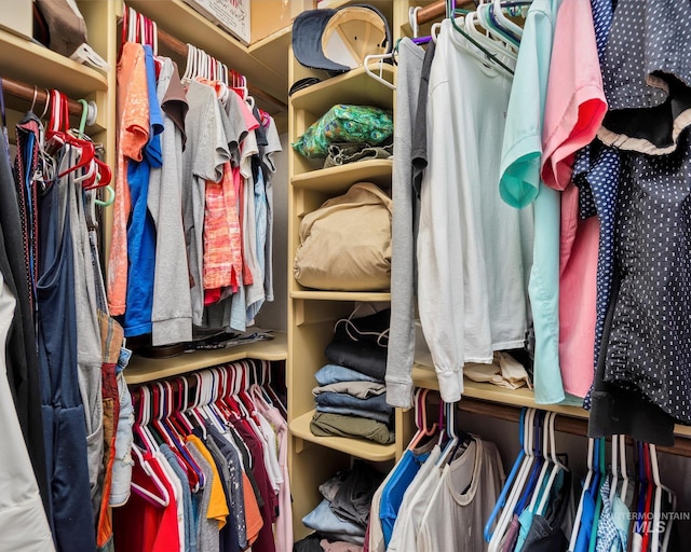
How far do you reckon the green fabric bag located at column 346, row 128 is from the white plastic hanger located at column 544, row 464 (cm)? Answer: approximately 100.7 cm
